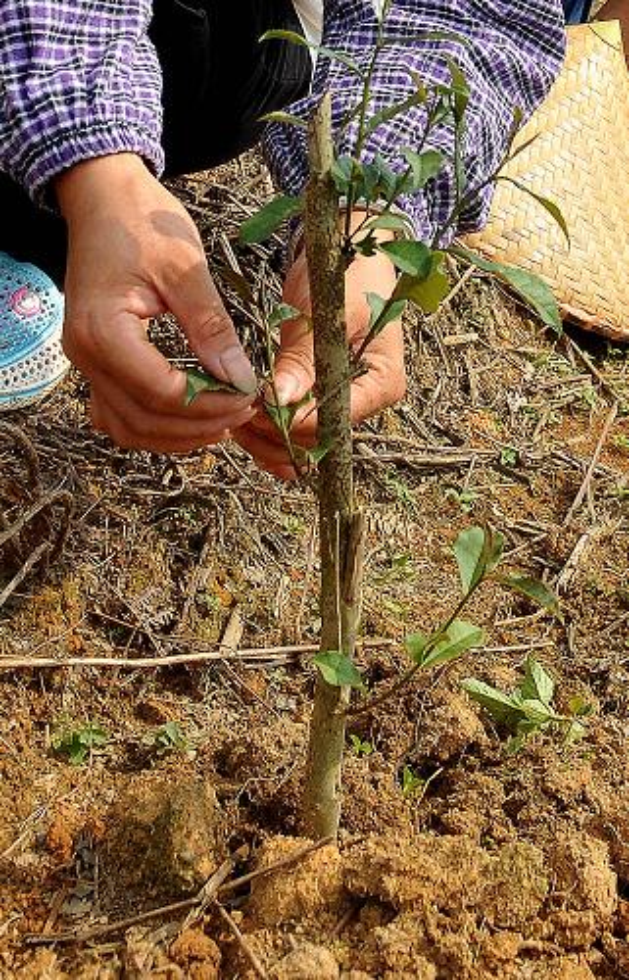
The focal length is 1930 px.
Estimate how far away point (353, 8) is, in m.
1.19
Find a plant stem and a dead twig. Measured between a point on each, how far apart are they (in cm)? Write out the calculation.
Plant stem: pixel (334, 485), depth ≈ 87.0 cm
Dead twig: pixel (177, 904), depth ≈ 93.0 cm
Difference in the image plane ≈ 21.5 cm
Depth difference = 93.0 − 87.0 = 6.0 cm
Distance = √(difference in the image plane² + depth difference²) = √(21.5² + 6.0²) = 22.3 cm
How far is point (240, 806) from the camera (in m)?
1.01
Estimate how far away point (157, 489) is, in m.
1.26
